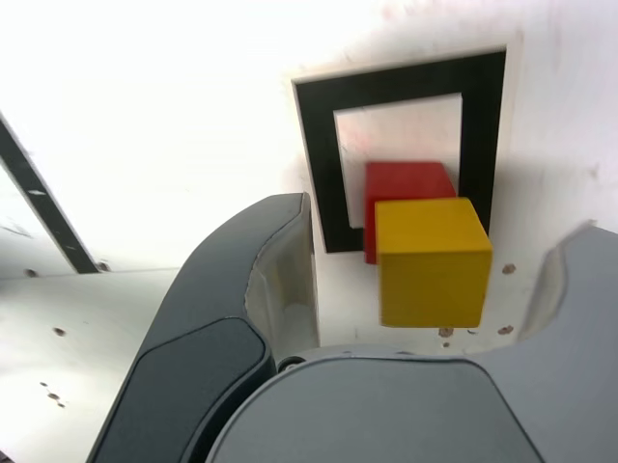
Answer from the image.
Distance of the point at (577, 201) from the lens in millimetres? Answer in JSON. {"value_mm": 201}
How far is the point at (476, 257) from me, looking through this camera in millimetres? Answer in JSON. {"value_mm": 134}
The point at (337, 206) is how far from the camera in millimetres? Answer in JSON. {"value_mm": 221}
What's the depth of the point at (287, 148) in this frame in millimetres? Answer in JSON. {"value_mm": 204}
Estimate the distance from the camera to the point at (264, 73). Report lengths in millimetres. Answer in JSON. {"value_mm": 184}
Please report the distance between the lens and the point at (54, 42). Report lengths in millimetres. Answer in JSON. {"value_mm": 186}
